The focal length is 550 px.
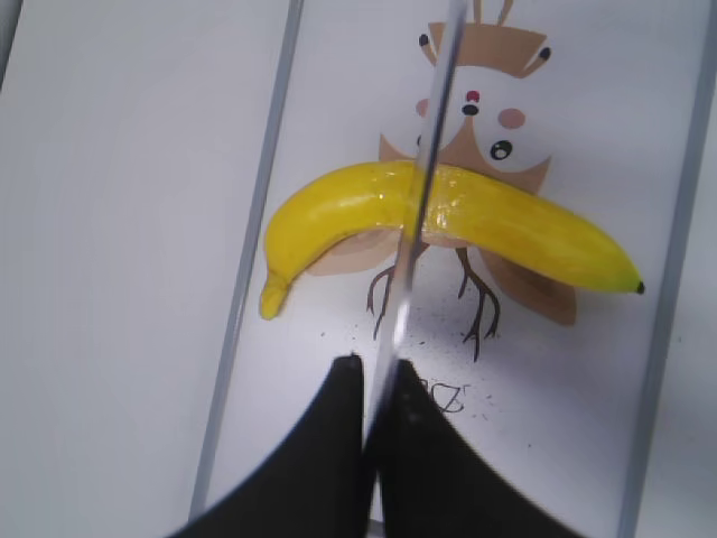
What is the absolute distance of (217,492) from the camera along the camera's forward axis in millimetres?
305

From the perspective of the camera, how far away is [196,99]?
1.049 ft

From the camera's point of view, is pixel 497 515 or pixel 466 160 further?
pixel 466 160

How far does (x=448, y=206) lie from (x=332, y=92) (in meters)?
0.10

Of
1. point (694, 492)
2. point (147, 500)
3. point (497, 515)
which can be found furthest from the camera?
point (147, 500)

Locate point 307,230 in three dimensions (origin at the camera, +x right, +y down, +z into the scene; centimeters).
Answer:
(-2.7, -1.1, 27.3)

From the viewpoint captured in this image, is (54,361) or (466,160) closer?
(466,160)

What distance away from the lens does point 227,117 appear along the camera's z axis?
1.037 feet

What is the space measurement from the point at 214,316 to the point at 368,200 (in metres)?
0.12

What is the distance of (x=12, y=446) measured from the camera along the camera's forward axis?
0.33 meters

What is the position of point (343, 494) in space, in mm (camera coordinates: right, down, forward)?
(-2, 31, 70)

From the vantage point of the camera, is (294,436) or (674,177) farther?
(674,177)

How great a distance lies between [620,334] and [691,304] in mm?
39

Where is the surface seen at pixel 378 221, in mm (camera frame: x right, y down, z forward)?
(8, -15, 267)

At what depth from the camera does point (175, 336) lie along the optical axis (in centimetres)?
31.7

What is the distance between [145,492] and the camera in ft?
1.04

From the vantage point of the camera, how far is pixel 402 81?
0.30m

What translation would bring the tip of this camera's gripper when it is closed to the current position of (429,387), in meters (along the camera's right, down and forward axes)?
(0.033, 0.038, 0.167)

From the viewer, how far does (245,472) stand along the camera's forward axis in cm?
30.2

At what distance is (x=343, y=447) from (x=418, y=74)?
0.25 meters

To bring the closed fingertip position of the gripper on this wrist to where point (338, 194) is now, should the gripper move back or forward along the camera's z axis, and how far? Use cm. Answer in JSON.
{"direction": "forward", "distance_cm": 14.7}

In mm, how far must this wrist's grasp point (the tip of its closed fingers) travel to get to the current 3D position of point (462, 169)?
166

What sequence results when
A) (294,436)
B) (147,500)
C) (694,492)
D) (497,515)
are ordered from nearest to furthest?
(497,515), (294,436), (694,492), (147,500)

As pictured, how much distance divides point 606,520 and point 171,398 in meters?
0.24

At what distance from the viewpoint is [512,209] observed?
0.25 metres

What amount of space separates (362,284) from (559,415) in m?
0.12

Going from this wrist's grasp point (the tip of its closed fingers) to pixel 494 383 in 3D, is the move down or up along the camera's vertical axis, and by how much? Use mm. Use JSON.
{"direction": "down", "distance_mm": 35}
